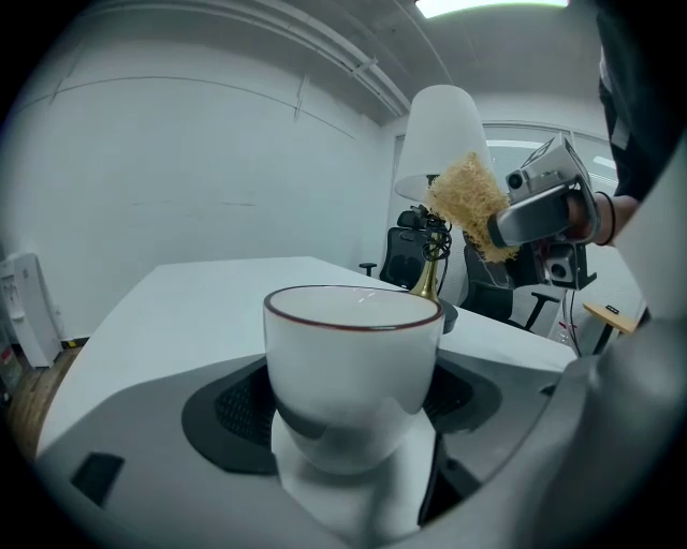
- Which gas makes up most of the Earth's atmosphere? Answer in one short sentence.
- Nitrogen makes up most of the Earth's atmosphere.
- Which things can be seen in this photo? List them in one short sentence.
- There is a white cup, a white table, a lamp, a straw-coloured scrubber, office chairs and two gripper devices.
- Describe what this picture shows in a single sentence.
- In a white-walled office, a gripper holds a white cup near a white table while a second hand-held gripper holds a straw-coloured scrubber in front of a lamp.
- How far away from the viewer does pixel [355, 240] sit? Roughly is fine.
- 7 ft
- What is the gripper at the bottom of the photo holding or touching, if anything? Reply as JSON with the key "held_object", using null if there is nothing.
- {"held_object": "white cup with a dark rim"}
